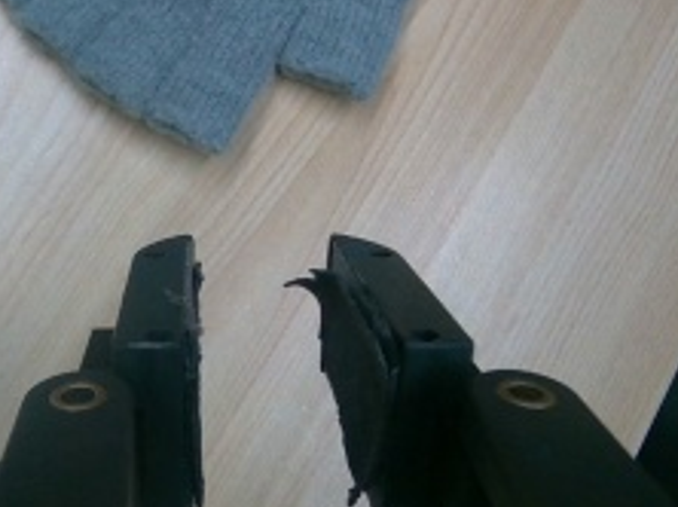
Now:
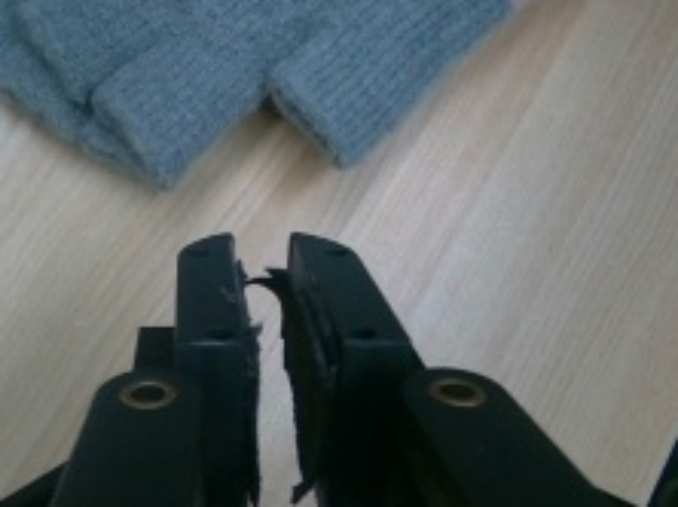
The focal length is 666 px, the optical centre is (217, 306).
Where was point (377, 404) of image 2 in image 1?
on the gripper
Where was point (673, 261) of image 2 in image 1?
[667, 223]
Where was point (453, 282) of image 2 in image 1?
[464, 240]
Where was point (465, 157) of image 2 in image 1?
[474, 133]
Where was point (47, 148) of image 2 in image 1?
[118, 129]
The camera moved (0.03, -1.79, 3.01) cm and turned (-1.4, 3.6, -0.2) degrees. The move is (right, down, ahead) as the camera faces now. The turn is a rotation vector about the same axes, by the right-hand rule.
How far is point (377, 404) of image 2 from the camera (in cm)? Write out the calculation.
Match in image 1: it moves with the camera, so can't triangulate
Depth by eye ≈ 8.1 cm
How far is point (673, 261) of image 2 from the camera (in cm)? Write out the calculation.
Match in image 1: (667, 223)
Lens distortion: small
With the camera's turn undone = (667, 223) rotated by (1.4, -3.6, 0.2) degrees = (610, 211)
Disparity in x = 610 - 673 = -63 px
Pixels from centre = 610 - 217 = 393 px
Depth = (focal length · move right - pixels from centre · move ahead) / disparity = (666 · 0.03 - 393 · 3.01) / (-63) = (19.98 - 1182.93) / (-63) = -1162.95 / (-63) = 18.5 cm
